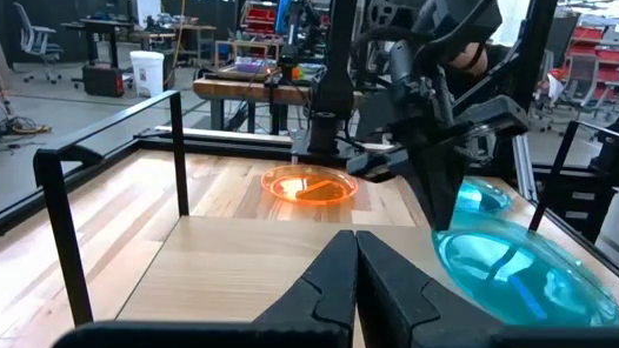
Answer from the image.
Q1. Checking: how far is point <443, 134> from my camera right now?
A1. 35.5 centimeters

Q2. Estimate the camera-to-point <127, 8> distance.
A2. 480.9 centimeters

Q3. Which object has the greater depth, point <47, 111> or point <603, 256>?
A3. point <47, 111>

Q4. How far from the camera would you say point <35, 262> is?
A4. 40.6 centimeters

